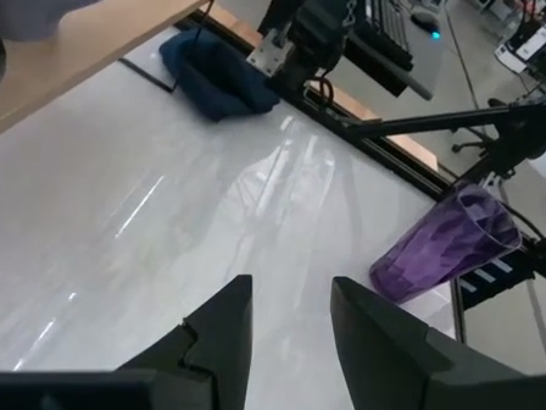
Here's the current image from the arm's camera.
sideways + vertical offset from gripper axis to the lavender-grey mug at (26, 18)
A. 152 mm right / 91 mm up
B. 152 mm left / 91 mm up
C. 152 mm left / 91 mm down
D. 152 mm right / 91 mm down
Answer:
B
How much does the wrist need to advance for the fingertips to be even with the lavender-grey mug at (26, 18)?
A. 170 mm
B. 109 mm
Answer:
A
